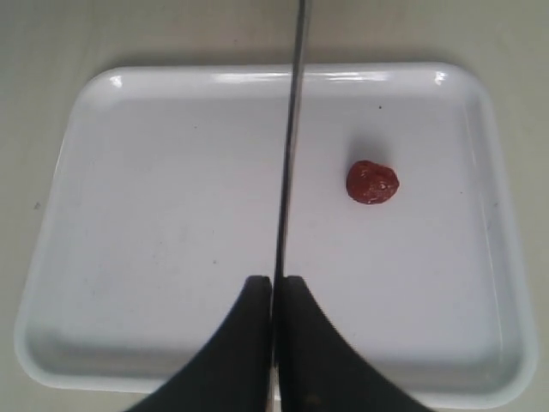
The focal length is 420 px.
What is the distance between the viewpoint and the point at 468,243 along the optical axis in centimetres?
22.9

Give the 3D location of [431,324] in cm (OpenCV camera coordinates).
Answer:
(8.0, 6.8, 21.5)

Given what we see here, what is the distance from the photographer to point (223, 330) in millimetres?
87

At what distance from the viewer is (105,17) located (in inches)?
12.53

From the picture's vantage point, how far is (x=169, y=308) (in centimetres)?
22.9

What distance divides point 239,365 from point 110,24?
0.31 m

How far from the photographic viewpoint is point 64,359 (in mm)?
221

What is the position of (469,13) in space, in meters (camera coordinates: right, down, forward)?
(0.135, -0.121, 0.293)

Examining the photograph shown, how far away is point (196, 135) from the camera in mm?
270

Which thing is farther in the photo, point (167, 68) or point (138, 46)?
point (138, 46)

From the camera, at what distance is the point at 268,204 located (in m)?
0.25

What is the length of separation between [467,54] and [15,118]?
0.998 ft

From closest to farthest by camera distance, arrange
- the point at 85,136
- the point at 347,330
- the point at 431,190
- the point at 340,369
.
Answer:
the point at 340,369 < the point at 347,330 < the point at 431,190 < the point at 85,136

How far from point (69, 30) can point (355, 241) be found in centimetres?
25.9

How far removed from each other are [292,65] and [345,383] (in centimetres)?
23.5

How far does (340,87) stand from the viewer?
0.894 feet

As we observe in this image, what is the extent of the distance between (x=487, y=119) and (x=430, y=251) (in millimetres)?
88

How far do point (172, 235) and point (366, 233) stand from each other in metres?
0.11

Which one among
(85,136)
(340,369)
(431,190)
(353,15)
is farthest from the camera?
(353,15)

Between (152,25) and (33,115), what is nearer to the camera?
(33,115)

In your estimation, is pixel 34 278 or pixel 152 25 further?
pixel 152 25

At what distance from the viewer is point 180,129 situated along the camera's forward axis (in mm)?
272

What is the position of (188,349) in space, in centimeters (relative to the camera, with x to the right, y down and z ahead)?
(-4.4, 8.3, 22.0)
